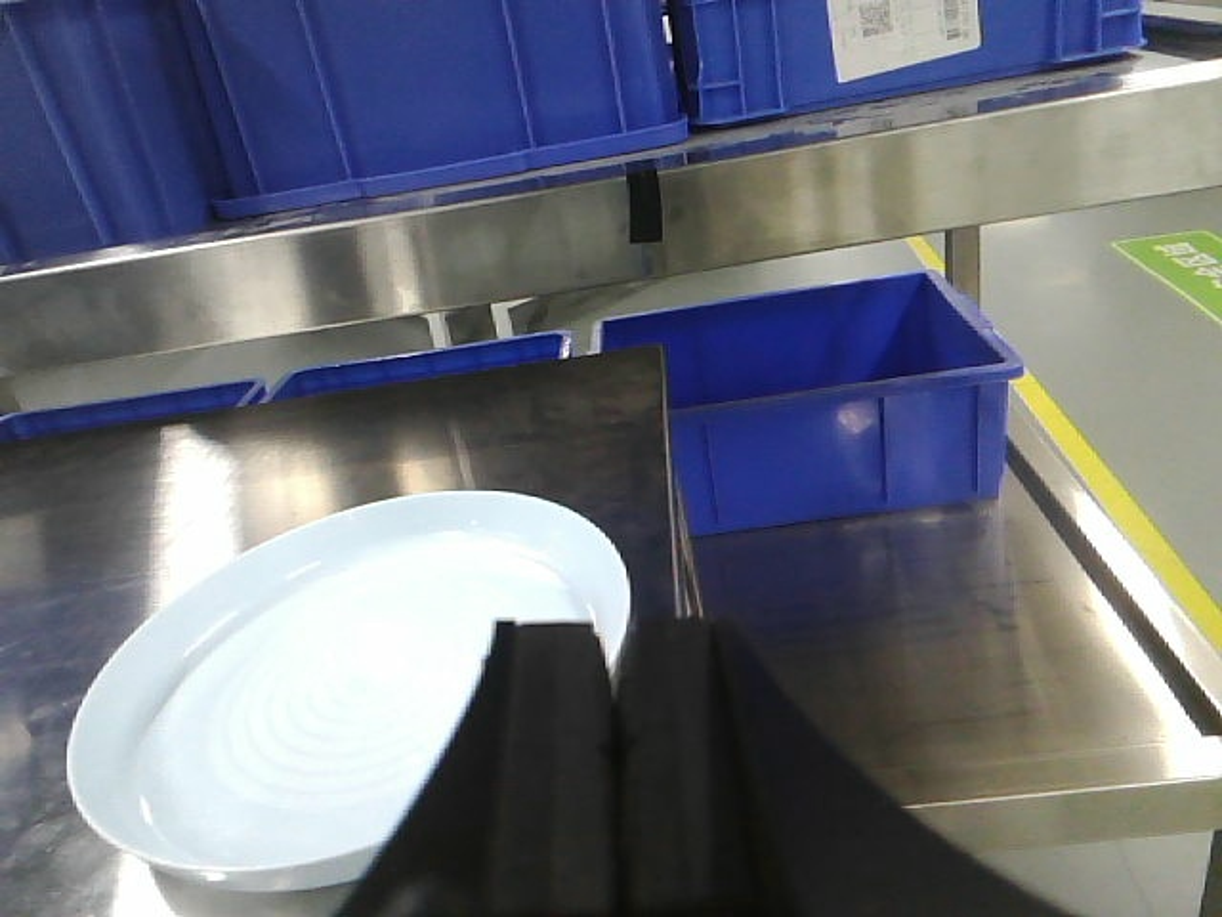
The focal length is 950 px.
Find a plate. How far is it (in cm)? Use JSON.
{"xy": [260, 734], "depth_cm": 32.3}
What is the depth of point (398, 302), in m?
0.559
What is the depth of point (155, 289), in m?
0.553
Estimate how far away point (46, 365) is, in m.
0.566
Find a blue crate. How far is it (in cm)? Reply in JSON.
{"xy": [850, 400], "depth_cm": 105.0}
